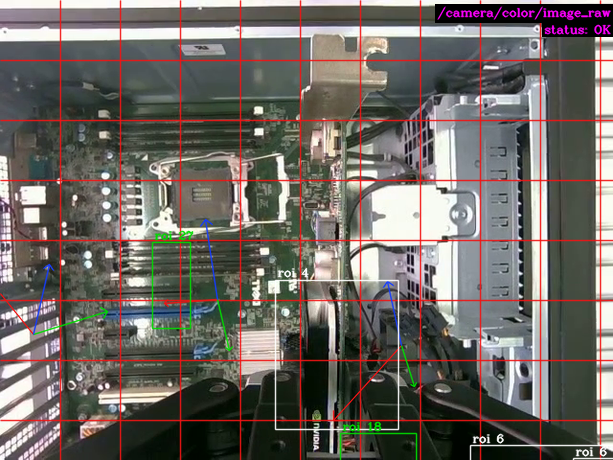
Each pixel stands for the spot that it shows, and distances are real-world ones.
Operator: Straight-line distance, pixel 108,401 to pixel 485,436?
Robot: 0.383 m
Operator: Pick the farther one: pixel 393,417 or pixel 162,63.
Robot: Pixel 162,63
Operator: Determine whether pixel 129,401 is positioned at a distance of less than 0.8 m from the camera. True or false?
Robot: True
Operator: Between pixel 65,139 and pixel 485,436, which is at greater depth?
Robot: Pixel 65,139
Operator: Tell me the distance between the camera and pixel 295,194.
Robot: 0.379 m
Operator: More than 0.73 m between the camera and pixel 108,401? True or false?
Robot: False
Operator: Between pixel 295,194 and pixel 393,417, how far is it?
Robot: 0.308 m
